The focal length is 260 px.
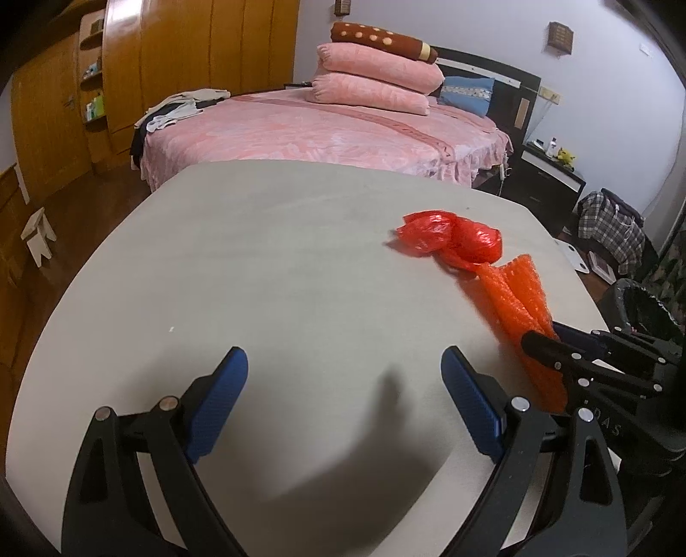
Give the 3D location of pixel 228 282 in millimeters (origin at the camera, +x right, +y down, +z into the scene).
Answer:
(-85, 1, 179)

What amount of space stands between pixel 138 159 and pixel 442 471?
1.82 meters

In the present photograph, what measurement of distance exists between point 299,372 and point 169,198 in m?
0.28

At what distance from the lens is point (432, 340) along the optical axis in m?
0.16

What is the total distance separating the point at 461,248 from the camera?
0.20 m

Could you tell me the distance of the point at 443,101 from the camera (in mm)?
1481

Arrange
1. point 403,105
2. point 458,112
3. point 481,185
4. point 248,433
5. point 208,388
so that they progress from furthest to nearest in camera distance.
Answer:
point 458,112
point 481,185
point 403,105
point 248,433
point 208,388

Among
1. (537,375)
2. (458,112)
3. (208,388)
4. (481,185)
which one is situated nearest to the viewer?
(208,388)

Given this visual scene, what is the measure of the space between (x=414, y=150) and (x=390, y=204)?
1.615ft

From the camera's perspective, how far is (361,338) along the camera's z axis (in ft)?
0.52

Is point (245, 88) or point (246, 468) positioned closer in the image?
point (246, 468)

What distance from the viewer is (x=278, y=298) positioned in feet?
0.57

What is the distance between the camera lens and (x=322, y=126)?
2.289 feet

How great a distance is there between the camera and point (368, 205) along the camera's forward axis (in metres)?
0.28

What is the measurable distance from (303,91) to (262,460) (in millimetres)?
2105

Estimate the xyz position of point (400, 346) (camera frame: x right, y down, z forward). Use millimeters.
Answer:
(34, 40, 158)

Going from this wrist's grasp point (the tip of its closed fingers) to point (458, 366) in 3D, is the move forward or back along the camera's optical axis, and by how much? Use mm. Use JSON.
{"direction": "back", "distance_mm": 37}

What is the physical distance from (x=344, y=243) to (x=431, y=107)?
1.78m

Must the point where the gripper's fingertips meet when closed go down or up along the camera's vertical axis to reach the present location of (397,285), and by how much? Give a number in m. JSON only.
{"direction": "up", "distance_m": 0.032}

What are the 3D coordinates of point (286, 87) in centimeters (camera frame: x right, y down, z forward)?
(-66.1, -218.3, 231.5)

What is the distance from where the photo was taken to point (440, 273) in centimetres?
20.9

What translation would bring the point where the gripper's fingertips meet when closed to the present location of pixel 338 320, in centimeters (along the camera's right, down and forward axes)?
(-0.4, -1.0, 3.6)

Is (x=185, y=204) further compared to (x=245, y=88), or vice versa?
(x=245, y=88)

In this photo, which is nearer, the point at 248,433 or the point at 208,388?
the point at 208,388

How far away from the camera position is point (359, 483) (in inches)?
3.89

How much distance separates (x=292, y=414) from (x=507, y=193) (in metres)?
1.91

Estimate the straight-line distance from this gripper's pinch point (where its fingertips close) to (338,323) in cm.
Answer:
3.6
